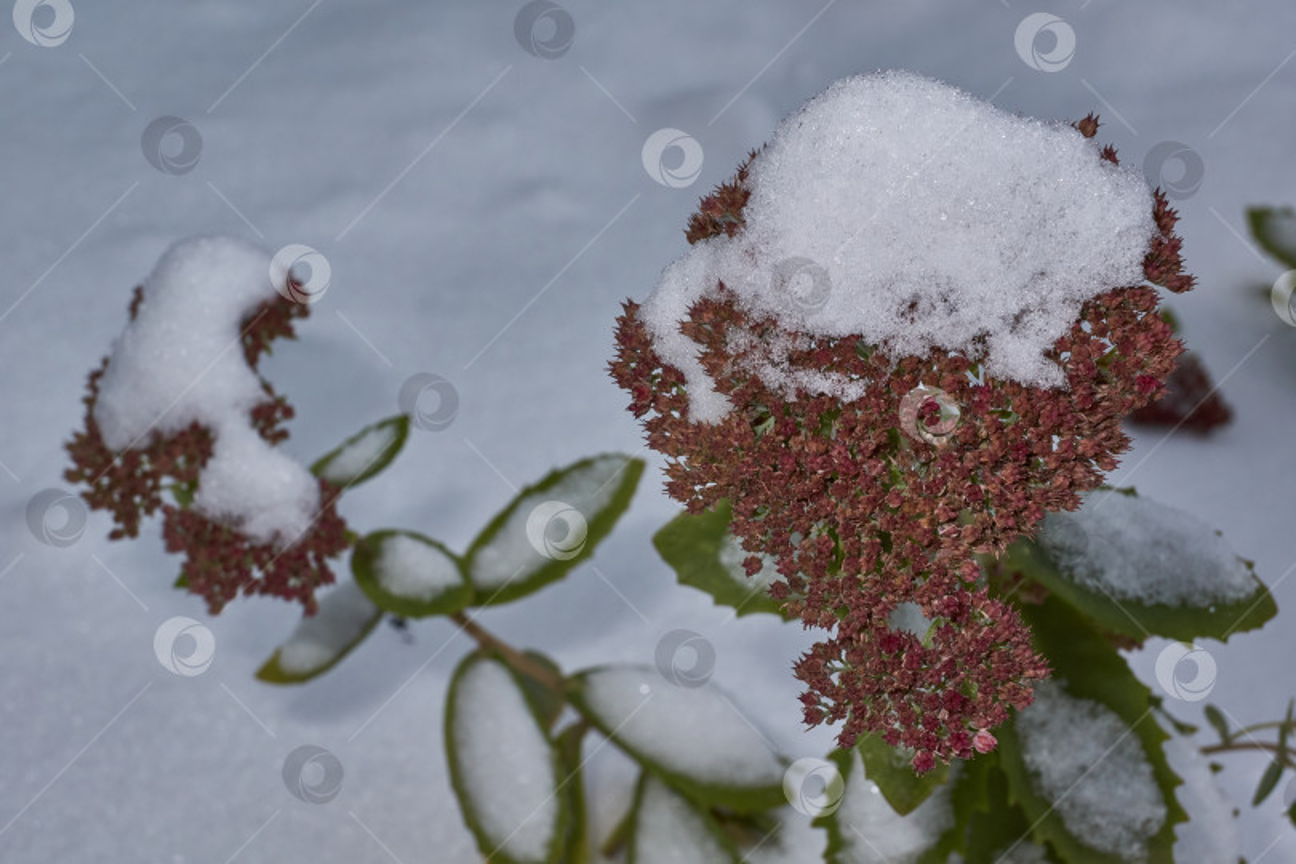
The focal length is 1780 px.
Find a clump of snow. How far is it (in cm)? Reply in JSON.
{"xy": [916, 236], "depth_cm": 31.7}
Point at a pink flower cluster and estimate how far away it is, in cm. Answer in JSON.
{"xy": [898, 487], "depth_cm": 32.1}
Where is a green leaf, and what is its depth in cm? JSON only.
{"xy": [1136, 554], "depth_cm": 38.0}
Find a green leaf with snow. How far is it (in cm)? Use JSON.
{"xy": [1144, 570], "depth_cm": 37.8}
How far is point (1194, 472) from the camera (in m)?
0.537
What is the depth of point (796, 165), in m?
0.323
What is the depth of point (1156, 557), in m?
0.382
